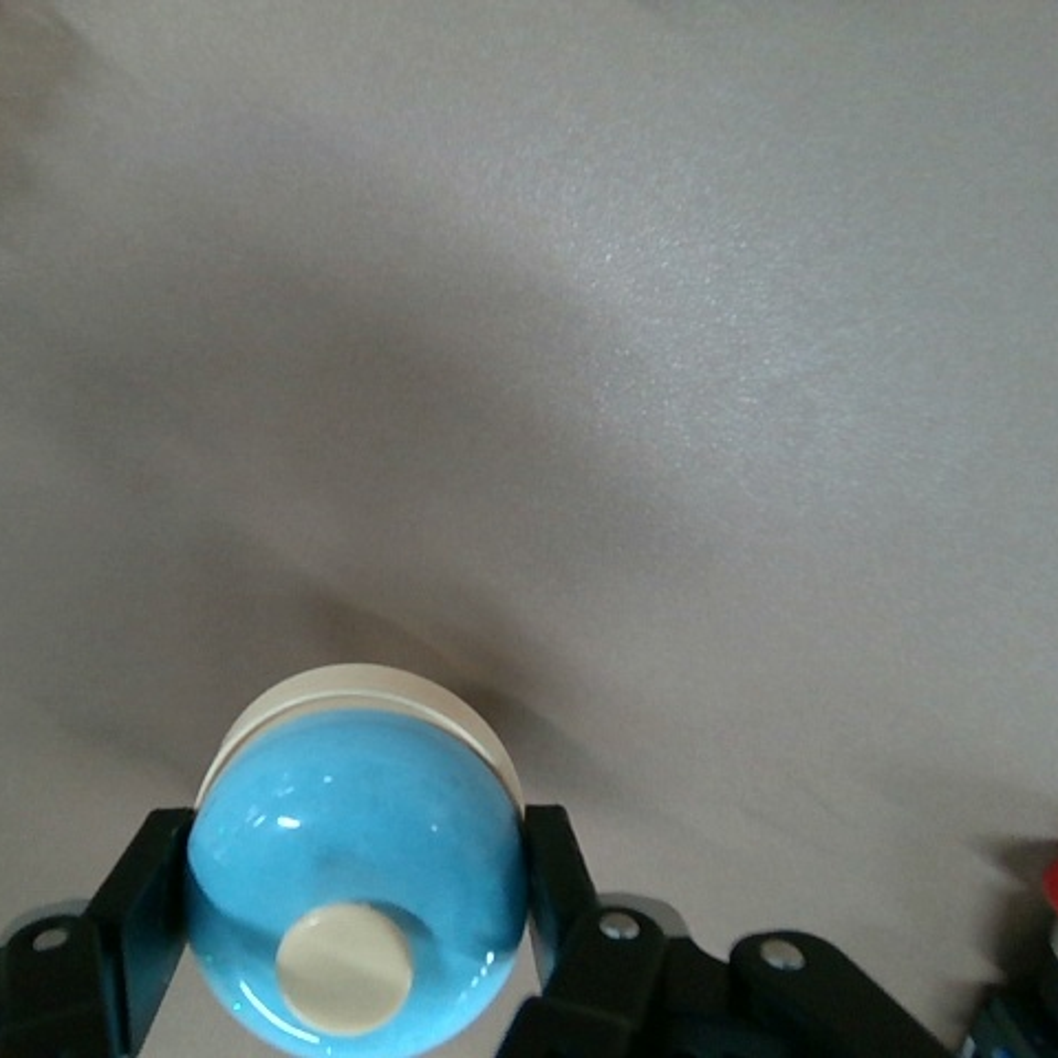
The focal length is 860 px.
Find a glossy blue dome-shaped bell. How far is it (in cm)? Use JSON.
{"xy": [358, 818], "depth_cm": 12.9}
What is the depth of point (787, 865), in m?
0.189
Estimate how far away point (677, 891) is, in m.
0.193
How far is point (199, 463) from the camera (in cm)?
17.9
